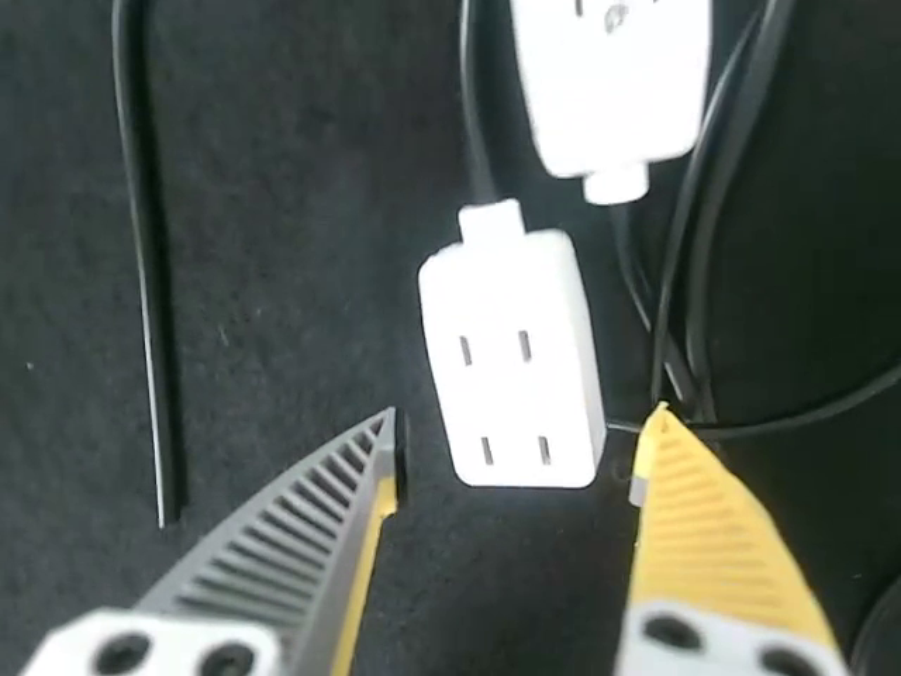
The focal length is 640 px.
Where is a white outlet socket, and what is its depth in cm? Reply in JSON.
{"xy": [510, 338], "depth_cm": 12.1}
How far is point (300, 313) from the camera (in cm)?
14.2
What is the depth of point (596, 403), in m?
0.13
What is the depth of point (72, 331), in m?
0.14
